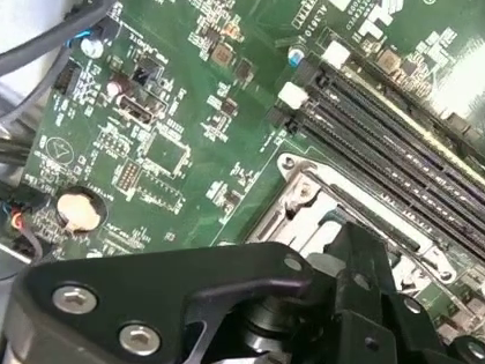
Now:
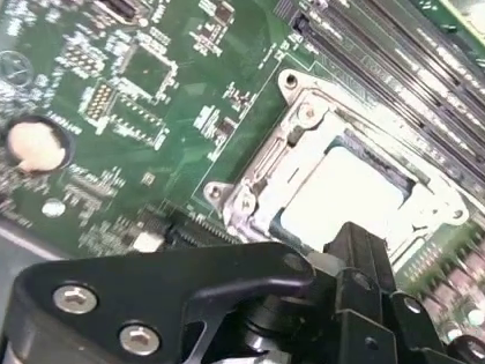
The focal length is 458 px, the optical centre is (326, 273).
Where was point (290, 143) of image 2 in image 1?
[288, 215]
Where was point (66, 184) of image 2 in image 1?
[103, 238]
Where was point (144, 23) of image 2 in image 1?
[162, 116]
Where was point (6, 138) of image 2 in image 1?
[56, 203]
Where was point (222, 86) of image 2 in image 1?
[229, 165]
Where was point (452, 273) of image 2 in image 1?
[442, 324]
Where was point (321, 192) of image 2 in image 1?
hidden
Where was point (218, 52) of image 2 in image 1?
[225, 138]
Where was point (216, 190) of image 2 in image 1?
hidden
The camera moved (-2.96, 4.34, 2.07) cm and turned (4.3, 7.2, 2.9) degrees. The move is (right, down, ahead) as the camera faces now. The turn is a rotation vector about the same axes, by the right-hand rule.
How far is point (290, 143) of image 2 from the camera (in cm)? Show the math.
Same point in image 1: (288, 215)
Lens distortion: small
Corrected for the turn = (288, 215) rotated by (-4.3, -7.2, -2.9) degrees = (227, 252)
Parallax in y = 252 - 143 = 109 px
Pixels from centre = 252 - 273 = -21 px
Depth = (focal length * move down - pixels from centre * move ahead) / parallax = (458 * 4.34 - (-21) * 2.07) / 109 = (1987.72 - (-43.47)) / 109 = 2031.19 / 109 = 18.6 cm
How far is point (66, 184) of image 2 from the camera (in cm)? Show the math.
Same point in image 1: (103, 238)
Lens distortion: small
Corrected for the turn = (103, 238) rotated by (-4.3, -7.2, -2.9) degrees = (27, 285)
Parallax in y = 285 - 184 = 101 px
Pixels from centre = 285 - 273 = 12 px
Depth = (focal length * move down - pixels from centre * move ahead) / parallax = (458 * 4.34 - 12 * 2.07) / 101 = (1987.72 - 24.84) / 101 = 1962.88 / 101 = 19.4 cm
